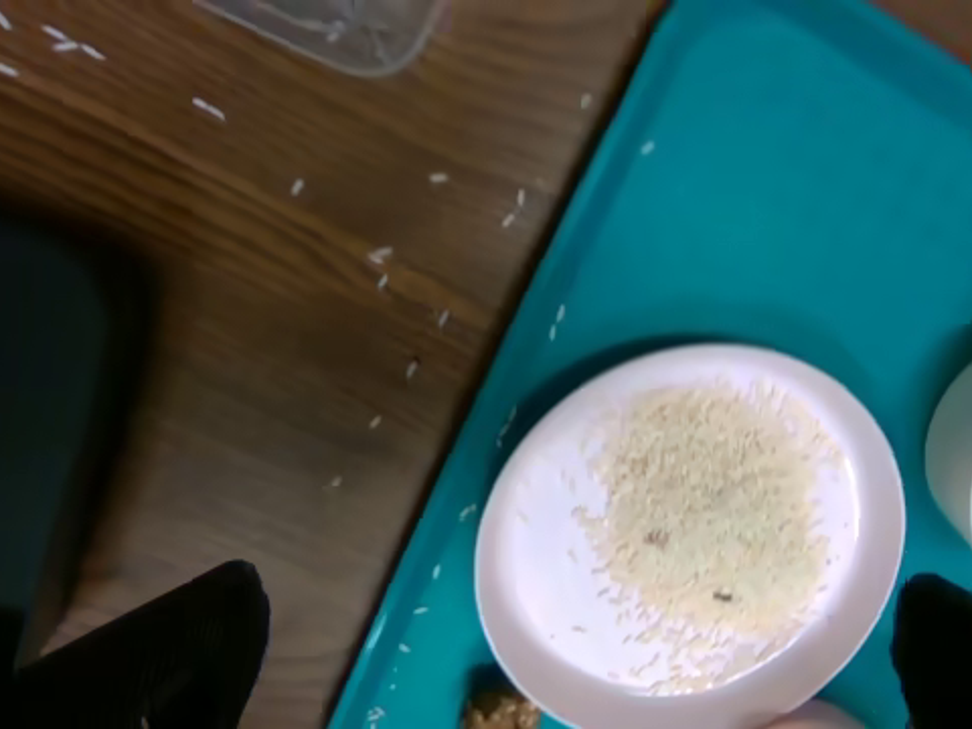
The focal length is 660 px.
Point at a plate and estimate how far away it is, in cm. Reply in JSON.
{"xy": [592, 675], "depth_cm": 29.9}
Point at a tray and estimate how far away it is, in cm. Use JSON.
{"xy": [857, 221], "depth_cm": 27.3}
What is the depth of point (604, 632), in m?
0.293
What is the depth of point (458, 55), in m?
0.237
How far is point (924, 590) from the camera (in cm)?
8.9
